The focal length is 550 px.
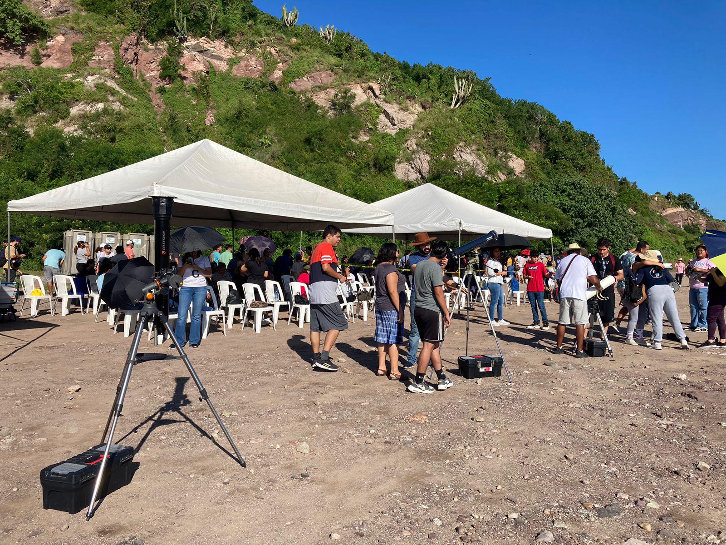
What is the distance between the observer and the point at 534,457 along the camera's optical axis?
162 inches

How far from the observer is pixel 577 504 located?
3.35m

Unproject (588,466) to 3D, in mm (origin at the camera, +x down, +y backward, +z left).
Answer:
(1400, -3963, -1630)

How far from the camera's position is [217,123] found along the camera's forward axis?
3531cm

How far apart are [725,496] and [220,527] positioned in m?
3.13

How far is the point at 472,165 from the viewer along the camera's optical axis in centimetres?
4175

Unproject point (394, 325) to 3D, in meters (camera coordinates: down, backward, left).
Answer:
(0.62, -6.38, -0.37)

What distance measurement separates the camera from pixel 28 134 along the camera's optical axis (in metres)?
28.5

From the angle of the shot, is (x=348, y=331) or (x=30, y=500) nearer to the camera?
(x=30, y=500)

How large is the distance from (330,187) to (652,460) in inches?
1180

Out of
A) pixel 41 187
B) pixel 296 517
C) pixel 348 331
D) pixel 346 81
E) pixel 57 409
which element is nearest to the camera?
pixel 296 517

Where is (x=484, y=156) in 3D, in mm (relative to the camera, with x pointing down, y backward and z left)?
(-9254, -43906, -9763)

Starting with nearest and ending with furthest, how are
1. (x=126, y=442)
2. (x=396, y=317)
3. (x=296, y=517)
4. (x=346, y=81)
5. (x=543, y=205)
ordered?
1. (x=296, y=517)
2. (x=126, y=442)
3. (x=396, y=317)
4. (x=543, y=205)
5. (x=346, y=81)

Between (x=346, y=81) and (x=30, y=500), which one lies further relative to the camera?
(x=346, y=81)

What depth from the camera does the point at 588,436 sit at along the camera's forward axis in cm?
459

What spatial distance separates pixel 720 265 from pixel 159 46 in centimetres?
3829

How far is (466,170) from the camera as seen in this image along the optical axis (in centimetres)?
4069

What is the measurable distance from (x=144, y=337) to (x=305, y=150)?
2898 cm

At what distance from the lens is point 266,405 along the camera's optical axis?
17.4 feet

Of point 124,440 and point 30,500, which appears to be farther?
point 124,440

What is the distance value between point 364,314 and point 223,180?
410 cm

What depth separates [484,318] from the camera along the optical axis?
12.6m

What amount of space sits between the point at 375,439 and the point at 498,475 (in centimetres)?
106
